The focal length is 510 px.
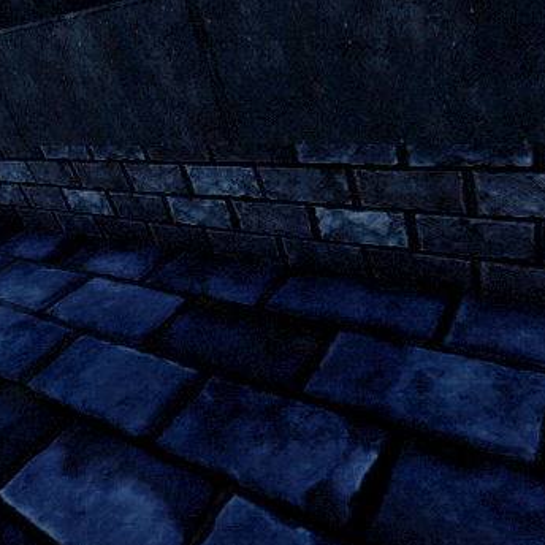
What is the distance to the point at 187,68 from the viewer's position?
1684 mm

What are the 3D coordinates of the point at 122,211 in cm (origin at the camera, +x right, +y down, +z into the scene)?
(-70, -31, 245)

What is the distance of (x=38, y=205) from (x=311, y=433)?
2.20 meters

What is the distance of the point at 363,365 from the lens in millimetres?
1480

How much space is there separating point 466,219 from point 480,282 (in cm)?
23

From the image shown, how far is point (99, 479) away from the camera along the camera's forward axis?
145 centimetres

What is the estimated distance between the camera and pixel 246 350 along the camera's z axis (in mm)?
1700

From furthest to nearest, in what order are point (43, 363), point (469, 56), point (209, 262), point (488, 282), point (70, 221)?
point (70, 221) > point (209, 262) > point (43, 363) > point (488, 282) > point (469, 56)

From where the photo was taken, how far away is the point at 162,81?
179 centimetres

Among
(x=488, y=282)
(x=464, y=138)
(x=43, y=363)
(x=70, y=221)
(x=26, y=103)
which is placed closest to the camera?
(x=464, y=138)

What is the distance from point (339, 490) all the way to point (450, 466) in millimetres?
256

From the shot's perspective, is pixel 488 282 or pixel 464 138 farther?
pixel 488 282

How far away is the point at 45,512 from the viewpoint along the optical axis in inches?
55.3

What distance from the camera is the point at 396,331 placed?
1.55 metres

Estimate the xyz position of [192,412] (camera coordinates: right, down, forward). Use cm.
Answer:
(-22, 38, 152)

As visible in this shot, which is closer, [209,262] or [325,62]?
[325,62]

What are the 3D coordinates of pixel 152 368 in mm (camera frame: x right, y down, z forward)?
(-371, 290, 1714)

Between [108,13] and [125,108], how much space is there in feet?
1.20

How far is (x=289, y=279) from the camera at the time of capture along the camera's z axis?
1.91 m

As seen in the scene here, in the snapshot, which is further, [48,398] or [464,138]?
[48,398]

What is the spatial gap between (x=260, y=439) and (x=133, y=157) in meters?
1.32

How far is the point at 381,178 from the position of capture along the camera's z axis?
5.00ft

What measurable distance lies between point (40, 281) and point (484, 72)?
2095 millimetres
